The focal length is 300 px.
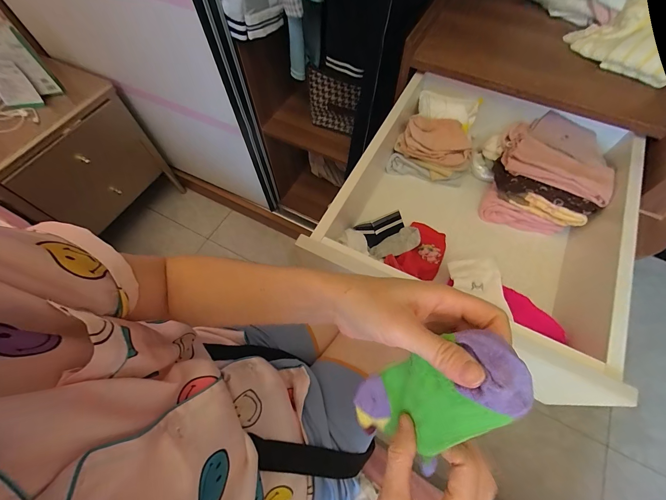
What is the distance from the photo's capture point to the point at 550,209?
20.40 inches

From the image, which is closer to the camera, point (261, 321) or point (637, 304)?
point (261, 321)

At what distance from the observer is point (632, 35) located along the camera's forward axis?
54.2cm

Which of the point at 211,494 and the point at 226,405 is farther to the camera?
the point at 226,405

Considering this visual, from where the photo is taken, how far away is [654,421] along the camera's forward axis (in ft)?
3.349

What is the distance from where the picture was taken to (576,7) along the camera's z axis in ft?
2.042

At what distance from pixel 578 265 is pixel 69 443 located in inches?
28.02

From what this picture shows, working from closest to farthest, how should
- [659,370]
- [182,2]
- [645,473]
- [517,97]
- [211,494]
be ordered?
[211,494], [517,97], [182,2], [645,473], [659,370]

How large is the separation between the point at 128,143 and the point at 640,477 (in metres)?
2.086

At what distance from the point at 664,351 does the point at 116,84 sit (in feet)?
7.457

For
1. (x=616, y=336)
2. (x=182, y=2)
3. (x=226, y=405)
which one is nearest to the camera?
(x=226, y=405)

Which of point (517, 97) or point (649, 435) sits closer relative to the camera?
point (517, 97)

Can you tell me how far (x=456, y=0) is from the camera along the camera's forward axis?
2.195ft

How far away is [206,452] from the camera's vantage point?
0.274 meters

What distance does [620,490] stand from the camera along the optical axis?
882mm

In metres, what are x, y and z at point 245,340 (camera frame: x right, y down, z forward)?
(-0.138, 0.142, 0.466)

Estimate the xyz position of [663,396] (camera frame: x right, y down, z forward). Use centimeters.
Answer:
(118.1, 52.4, 105.5)

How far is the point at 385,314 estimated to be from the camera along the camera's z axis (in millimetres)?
205

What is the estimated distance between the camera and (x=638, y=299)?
118.3 cm

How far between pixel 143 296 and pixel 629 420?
56.32 inches

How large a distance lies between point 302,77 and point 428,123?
1.388 ft

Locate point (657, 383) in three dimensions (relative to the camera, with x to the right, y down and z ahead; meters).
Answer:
(1.186, 0.490, 1.081)

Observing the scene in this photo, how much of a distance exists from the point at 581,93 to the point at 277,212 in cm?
102.0
